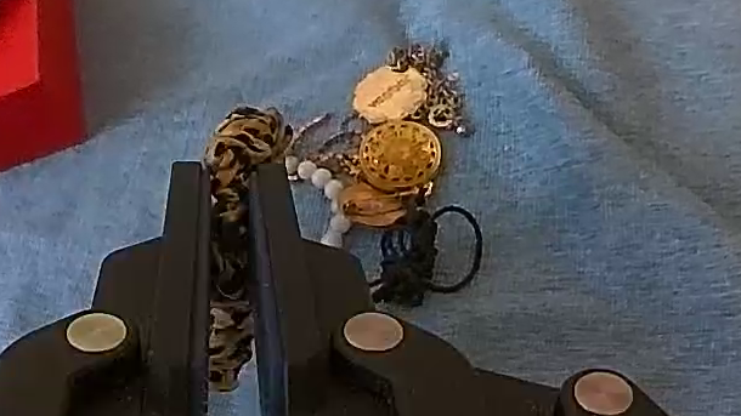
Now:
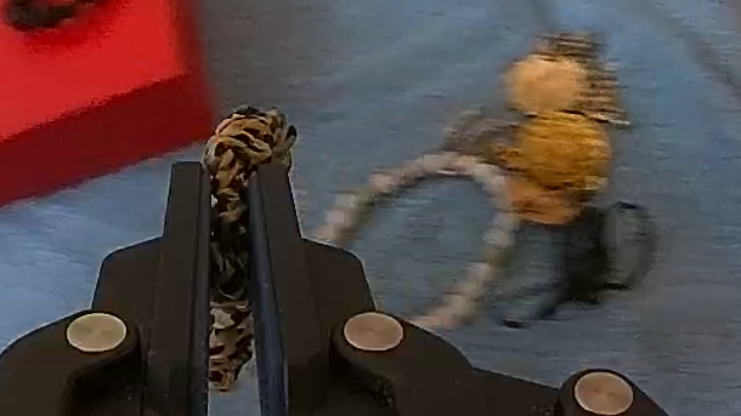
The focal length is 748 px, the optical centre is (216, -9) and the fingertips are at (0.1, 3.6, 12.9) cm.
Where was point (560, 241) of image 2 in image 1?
[389, 243]
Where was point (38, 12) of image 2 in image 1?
out of view
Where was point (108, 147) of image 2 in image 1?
out of view
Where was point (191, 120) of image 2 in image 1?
[64, 128]
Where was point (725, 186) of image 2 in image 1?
[563, 192]
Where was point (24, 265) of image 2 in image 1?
out of view
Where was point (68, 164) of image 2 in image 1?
out of view
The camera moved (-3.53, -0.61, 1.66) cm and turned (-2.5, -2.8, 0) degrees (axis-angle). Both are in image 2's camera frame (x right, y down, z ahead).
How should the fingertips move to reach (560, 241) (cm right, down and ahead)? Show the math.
Same point in image 1: (389, 243)
Lens distortion: too large to triangulate
Depth ≈ 18.0 cm
Right of the camera ≈ 9.4 cm
Down from the camera ≈ 6.8 cm
From the fingertips = (right, down, depth) - fingertips = (9.4, 6.8, 18.0) - (0.1, 3.6, 12.9) = (9.3, 3.2, 5.1) cm
Between the fingers? no
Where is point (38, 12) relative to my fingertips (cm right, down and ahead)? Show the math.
Same point in image 1: out of view, so can't triangulate
Depth ≈ 31.8 cm
Right of the camera ≈ -7.8 cm
Down from the camera ≈ 0.9 cm
From the fingertips = (right, down, depth) - fingertips = (-7.8, 0.9, 31.8) - (0.1, 3.6, 12.9) = (-7.9, -2.7, 18.9) cm
Between the fingers? no
